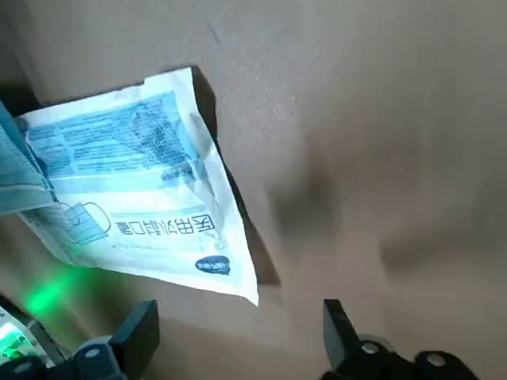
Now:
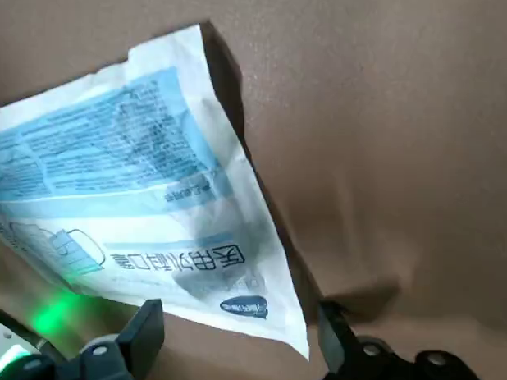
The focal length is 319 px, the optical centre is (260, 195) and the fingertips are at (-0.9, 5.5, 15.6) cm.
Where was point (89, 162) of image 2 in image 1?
[109, 150]
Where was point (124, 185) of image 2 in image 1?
[132, 167]
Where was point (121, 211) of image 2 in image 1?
[127, 189]
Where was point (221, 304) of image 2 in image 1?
[196, 263]
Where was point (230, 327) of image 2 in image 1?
[203, 286]
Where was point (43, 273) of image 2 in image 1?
[50, 247]
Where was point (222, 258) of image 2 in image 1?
[198, 225]
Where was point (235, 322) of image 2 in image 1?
[206, 280]
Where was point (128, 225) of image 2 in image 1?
[131, 200]
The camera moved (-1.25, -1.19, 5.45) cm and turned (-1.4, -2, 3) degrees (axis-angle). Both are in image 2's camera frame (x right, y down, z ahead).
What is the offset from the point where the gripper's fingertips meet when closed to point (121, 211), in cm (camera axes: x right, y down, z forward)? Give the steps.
Same point in image 1: (127, 189)
Lens distortion: small
Without the rotation = (127, 189) rotated by (1.4, 2, -3) degrees = (139, 188)
Parallax in y = 188 − 211 = -23 px
Pixels from centre = 188 − 195 = -7 px
Depth = (focal length × move down − pixels from centre × move ahead) ÷ parallax = (319 × (-1.19) − (-7) × 5.45) ÷ (-23) = (-379.61 − (-38.15)) ÷ (-23) = -341.46 ÷ (-23) = 14.8 cm
Right of the camera = (x − centre x) × depth ÷ focal length = (121 − 260) × 14.8 ÷ 319 = -6.4 cm
Down from the camera = (y − centre y) × depth ÷ focal length = (211 − 195) × 14.8 ÷ 319 = 0.7 cm
From the fingertips = (right, down, depth) − fingertips = (-6.4, 0.7, 14.8) − (-0.9, 5.5, 15.6) = (-5.5, -4.8, -0.8) cm
If I closed now, would that point be between the fingertips? no
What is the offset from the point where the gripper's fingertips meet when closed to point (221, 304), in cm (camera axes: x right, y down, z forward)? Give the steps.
Same point in image 1: (196, 263)
Lens distortion: small
Without the rotation = (196, 263) rotated by (1.4, 2, -3) degrees = (211, 257)
Parallax in y = 257 − 304 = -47 px
Pixels from centre = 257 − 195 = 62 px
Depth = (focal length × move down − pixels from centre × move ahead) ÷ parallax = (319 × (-1.19) − 62 × 5.45) ÷ (-47) = (-379.61 − 337.9) ÷ (-47) = -717.51 ÷ (-47) = 15.3 cm
Right of the camera = (x − centre x) × depth ÷ focal length = (221 − 260) × 15.3 ÷ 319 = -1.9 cm
Down from the camera = (y − centre y) × depth ÷ focal length = (304 − 195) × 15.3 ÷ 319 = 5.2 cm
From the fingertips = (right, down, depth) − fingertips = (-1.9, 5.2, 15.3) − (-0.9, 5.5, 15.6) = (-1.0, -0.3, -0.3) cm
If I closed now, would that point be between the fingertips? yes
